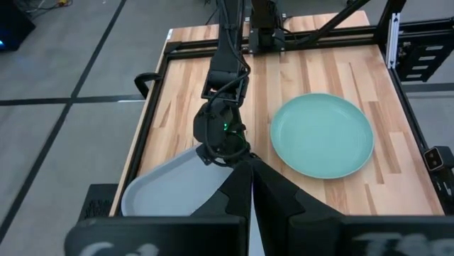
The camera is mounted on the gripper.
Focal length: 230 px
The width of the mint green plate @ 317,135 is 0.25m.
